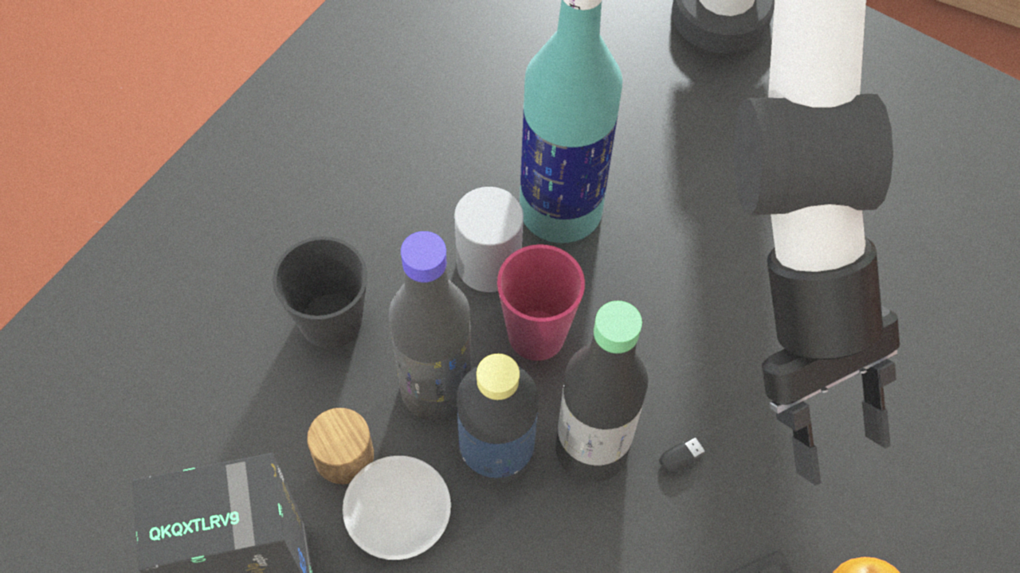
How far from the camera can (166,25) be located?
200.0 centimetres

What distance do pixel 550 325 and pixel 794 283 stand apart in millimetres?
227

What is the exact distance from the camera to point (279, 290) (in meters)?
0.979

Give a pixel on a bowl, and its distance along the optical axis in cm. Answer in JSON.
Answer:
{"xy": [396, 508], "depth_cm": 96.5}

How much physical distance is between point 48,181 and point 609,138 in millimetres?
1181

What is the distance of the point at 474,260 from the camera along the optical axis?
1.018m

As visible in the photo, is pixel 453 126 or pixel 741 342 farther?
pixel 453 126

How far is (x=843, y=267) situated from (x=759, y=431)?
25.8 cm

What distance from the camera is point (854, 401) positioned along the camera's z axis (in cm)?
101.9

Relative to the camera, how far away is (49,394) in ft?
3.316

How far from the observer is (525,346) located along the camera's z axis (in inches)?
39.58

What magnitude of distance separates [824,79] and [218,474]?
0.467 meters

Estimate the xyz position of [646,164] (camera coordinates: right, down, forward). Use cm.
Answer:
(12.7, -11.4, 112.9)

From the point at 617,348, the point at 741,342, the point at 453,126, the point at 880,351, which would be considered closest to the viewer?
the point at 617,348

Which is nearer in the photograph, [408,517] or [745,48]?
[408,517]

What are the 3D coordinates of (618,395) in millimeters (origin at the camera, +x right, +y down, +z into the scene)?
(76, 76, 846)

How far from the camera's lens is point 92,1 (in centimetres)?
202.2

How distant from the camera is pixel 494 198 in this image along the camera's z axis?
101.1cm

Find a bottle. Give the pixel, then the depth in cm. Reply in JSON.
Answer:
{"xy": [602, 397], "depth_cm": 84.7}
